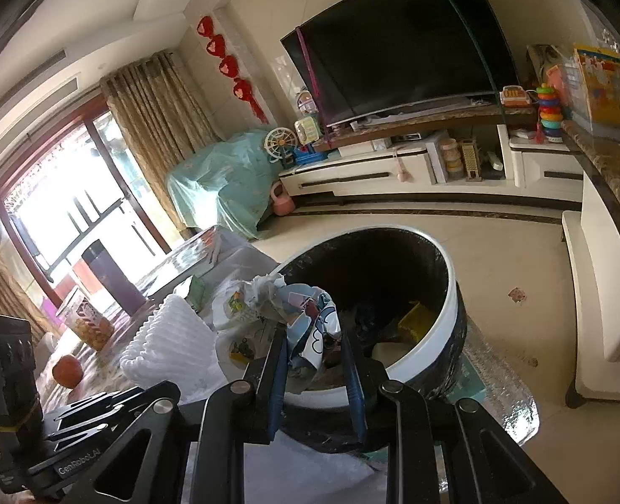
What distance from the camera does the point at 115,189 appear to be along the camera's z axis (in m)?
2.77

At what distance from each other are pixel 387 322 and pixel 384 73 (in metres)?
1.29

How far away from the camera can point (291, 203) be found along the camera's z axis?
6.224 feet

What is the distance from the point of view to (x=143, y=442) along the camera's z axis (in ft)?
0.15

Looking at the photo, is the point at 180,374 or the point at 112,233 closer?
the point at 180,374

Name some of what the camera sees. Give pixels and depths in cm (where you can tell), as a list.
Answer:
- bin [446,331]: 14.7 cm
- purple cup [111,277]: 44.9 cm
- foam sleeve [168,340]: 15.6 cm
- snack canister [86,323]
- crumpled printed wrapper [302,314]: 12.2 cm
- orange fruit [67,370]

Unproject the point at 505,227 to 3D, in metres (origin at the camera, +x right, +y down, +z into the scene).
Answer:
(0.786, -0.115, 0.834)

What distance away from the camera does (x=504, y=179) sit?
896mm

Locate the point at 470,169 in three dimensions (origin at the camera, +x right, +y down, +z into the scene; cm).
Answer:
(73.5, -39.8, 100.1)

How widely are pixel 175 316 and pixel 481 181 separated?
1.24 meters

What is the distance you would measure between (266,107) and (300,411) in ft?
6.84

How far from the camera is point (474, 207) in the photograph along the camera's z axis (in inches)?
40.14

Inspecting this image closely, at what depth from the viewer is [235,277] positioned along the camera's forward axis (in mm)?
378

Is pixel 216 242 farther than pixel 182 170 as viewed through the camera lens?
No

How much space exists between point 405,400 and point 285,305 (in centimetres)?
8.3

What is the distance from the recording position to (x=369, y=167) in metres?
1.31

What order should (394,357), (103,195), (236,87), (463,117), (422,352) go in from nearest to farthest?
(422,352), (394,357), (463,117), (236,87), (103,195)

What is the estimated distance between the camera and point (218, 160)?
74.79 inches
